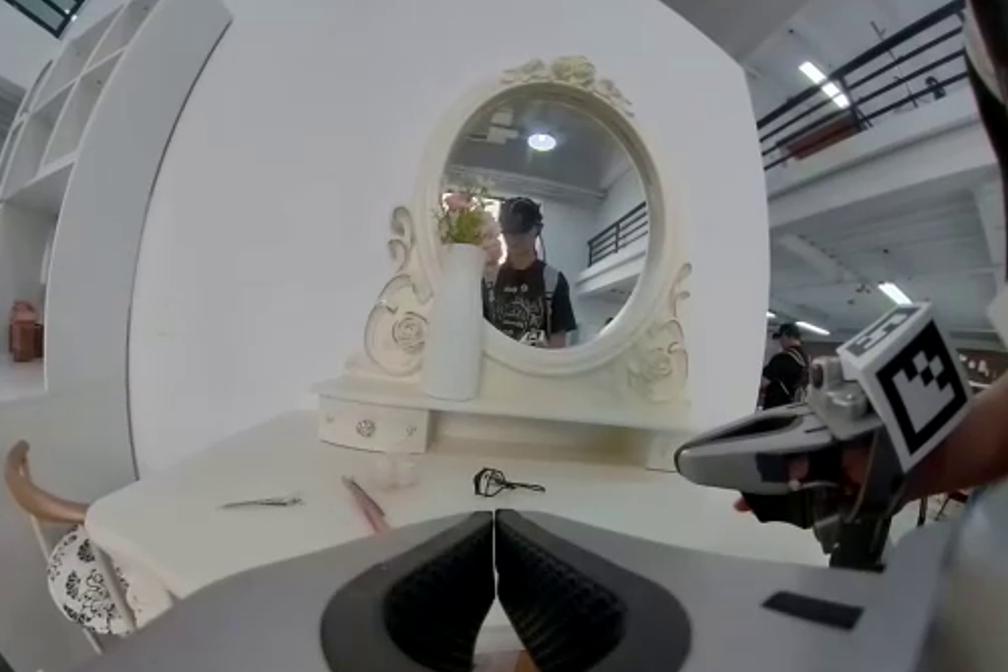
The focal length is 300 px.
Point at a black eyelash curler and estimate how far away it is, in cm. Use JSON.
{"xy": [504, 483], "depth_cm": 36.6}
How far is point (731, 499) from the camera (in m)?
0.380
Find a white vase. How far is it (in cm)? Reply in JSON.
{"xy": [451, 324], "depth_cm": 44.7}
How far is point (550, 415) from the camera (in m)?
0.468
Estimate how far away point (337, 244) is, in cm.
52.0
